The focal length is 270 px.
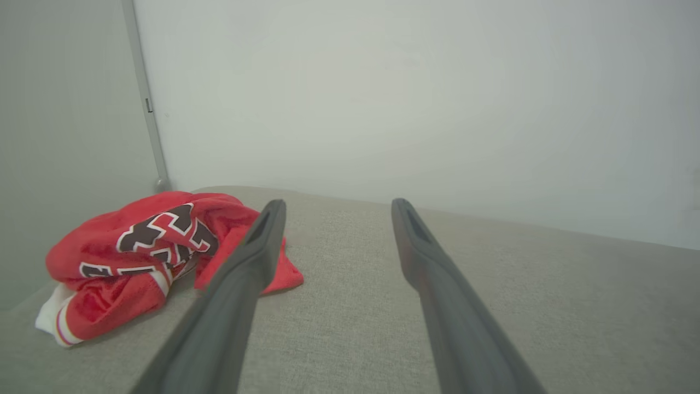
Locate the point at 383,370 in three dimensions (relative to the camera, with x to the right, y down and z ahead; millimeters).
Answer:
(28, 152, 218)

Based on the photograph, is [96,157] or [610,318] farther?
[96,157]

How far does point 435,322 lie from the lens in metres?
0.065

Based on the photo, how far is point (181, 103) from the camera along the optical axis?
27.43 inches

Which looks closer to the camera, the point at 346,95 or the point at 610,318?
the point at 610,318

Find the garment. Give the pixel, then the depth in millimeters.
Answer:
(142, 252), 227 millimeters

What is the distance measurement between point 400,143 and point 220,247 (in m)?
0.487

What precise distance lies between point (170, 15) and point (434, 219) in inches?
29.45

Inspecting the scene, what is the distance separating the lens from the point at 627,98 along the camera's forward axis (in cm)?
54.4

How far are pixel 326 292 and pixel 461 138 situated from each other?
19.80 inches

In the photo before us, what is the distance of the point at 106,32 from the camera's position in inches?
21.63

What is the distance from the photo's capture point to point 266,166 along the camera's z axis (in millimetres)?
734

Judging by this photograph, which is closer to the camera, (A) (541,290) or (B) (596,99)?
(A) (541,290)

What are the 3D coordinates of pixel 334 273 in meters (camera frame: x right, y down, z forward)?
(-0.018, 0.101, 0.311)

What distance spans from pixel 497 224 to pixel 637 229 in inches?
20.37

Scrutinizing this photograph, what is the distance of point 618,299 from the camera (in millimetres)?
307

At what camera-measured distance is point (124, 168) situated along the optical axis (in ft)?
2.132

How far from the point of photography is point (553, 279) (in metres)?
0.334
